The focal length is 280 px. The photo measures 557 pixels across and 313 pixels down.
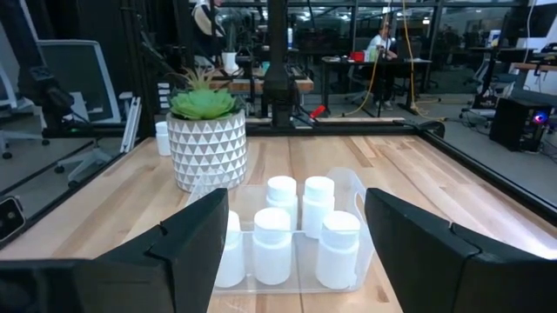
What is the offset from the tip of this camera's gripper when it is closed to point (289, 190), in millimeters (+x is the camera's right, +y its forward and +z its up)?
(4, 230, -22)

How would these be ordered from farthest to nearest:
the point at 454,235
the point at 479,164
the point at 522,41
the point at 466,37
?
the point at 466,37 > the point at 522,41 > the point at 479,164 > the point at 454,235

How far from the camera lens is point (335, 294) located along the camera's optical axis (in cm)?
28.7

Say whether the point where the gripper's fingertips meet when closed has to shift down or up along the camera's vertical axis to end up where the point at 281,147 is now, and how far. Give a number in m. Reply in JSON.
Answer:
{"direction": "up", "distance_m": 0.041}

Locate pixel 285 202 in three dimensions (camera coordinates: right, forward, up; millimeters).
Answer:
(9, 339, -54)

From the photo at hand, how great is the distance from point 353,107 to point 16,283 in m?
3.928

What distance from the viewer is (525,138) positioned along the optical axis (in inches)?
108.63

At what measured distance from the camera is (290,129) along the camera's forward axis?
751mm

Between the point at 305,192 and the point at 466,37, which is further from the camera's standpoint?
the point at 466,37

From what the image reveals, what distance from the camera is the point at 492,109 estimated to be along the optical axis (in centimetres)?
351.0

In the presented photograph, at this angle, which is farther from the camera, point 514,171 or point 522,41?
point 522,41

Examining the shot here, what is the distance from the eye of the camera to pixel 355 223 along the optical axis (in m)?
0.258

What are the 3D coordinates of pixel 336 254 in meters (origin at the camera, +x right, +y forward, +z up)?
(0.052, 0.247, -0.085)

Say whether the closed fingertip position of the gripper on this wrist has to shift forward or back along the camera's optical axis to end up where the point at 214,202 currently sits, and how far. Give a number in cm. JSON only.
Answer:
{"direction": "back", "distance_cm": 1.9}

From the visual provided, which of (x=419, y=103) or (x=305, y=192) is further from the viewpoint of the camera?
(x=419, y=103)

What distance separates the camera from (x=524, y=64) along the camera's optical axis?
299.2 centimetres

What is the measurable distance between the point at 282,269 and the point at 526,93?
3.791 m

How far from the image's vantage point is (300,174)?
21.40 inches

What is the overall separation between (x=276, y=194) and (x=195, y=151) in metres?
0.169

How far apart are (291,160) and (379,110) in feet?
10.487

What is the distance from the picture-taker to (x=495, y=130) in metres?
3.078

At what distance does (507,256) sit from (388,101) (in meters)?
4.521

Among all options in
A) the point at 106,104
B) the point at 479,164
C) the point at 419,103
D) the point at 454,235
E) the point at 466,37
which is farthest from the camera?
the point at 419,103

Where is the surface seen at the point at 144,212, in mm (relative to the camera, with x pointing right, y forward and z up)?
(-201, 426, -84)

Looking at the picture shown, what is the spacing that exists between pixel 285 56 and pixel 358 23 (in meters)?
3.449

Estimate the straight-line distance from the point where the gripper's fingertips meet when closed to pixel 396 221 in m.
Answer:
0.033

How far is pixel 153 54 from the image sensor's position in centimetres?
69.2
